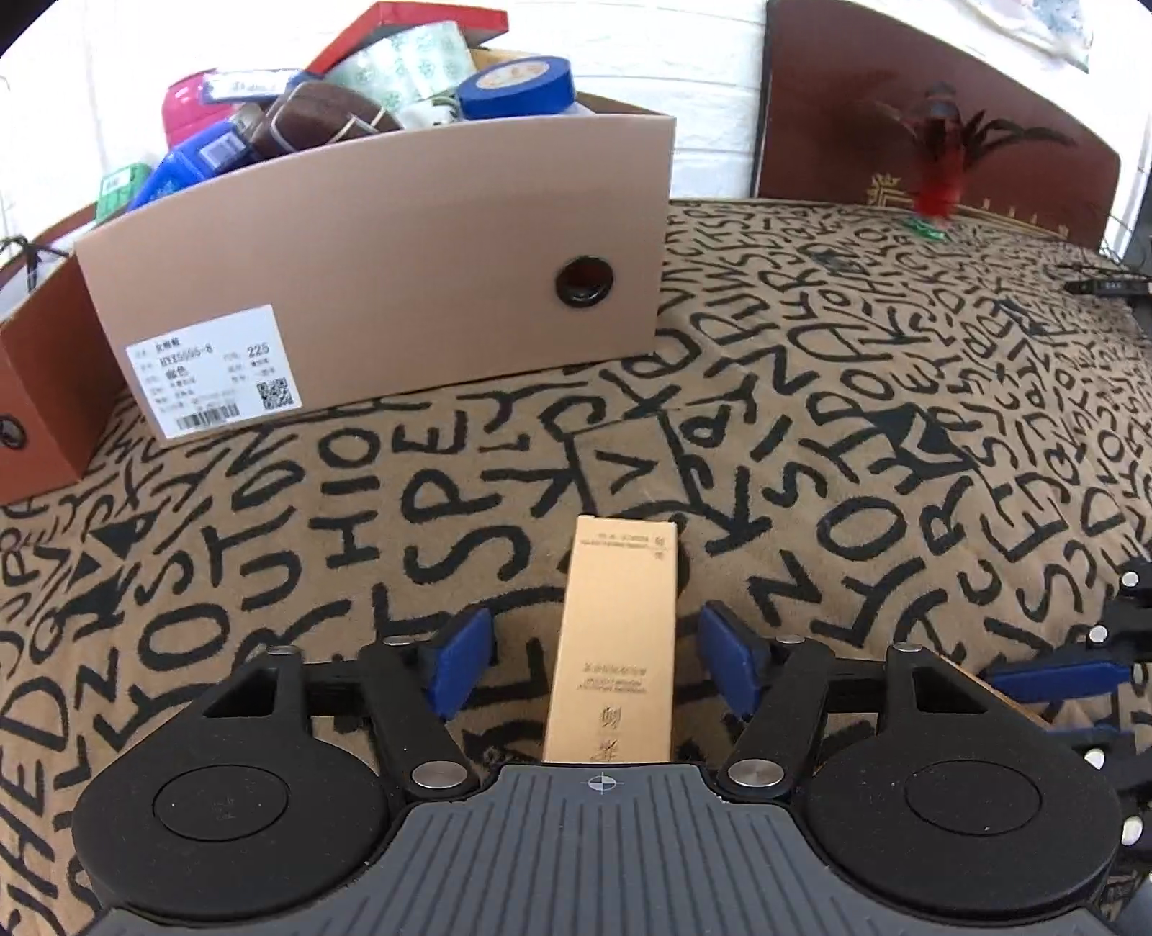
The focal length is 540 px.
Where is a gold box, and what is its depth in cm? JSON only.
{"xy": [616, 640], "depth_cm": 13.1}
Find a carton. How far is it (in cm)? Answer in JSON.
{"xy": [404, 287], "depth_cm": 19.7}
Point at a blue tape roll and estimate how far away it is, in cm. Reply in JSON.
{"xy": [519, 86], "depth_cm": 19.1}
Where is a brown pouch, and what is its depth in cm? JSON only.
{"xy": [316, 125], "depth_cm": 14.7}
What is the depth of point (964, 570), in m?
0.17
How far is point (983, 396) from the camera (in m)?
0.26
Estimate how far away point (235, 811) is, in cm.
4.5
